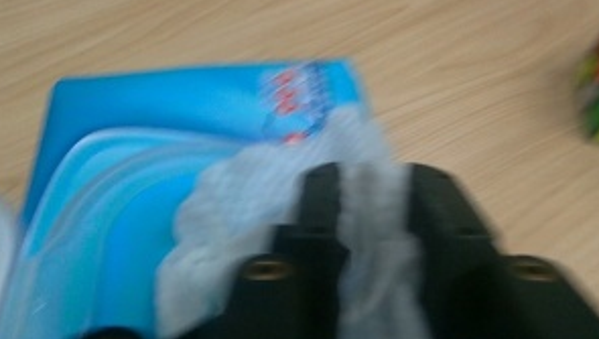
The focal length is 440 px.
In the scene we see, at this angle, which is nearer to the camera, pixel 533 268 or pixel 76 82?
pixel 533 268

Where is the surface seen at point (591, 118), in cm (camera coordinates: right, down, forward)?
(15.7, -2.8, 22.6)

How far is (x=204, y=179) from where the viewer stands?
0.403ft

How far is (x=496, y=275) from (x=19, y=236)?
126 millimetres

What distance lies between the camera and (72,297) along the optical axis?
0.377ft

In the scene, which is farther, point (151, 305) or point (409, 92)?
point (409, 92)

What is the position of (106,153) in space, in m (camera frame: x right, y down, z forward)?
(-0.062, -0.005, 0.147)

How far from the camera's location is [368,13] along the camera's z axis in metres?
0.293

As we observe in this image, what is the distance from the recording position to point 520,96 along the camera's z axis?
0.247m

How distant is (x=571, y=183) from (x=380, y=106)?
0.106 m

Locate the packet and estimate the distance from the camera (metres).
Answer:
(135, 175), 0.140 metres

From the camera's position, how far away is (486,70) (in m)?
0.260

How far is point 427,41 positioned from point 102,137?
0.204m

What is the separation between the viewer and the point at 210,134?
0.502 feet

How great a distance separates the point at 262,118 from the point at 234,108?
0.44 inches

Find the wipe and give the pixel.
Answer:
(238, 228)

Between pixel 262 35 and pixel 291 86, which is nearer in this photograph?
pixel 291 86

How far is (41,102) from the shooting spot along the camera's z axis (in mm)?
254

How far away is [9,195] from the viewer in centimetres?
21.9
